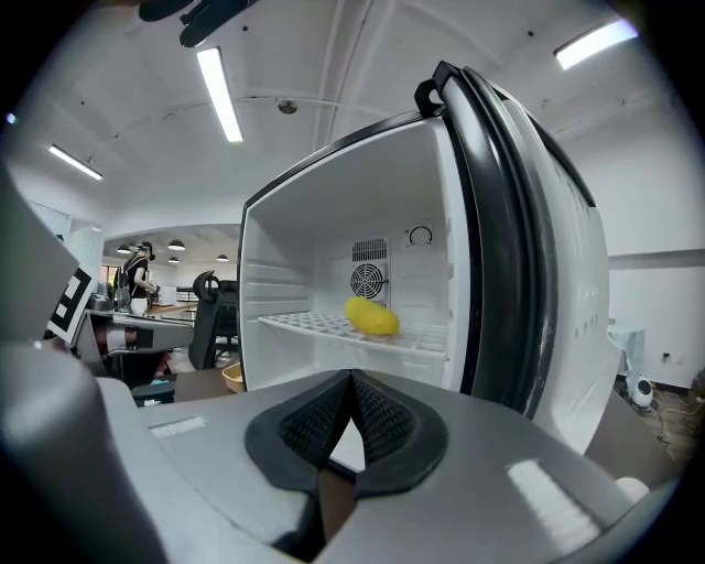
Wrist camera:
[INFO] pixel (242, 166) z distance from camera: 2328 millimetres
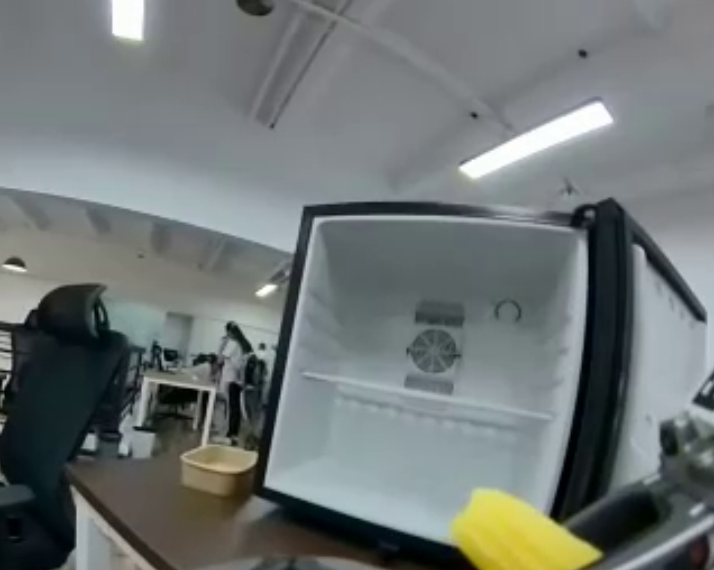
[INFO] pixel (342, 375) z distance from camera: 654 millimetres
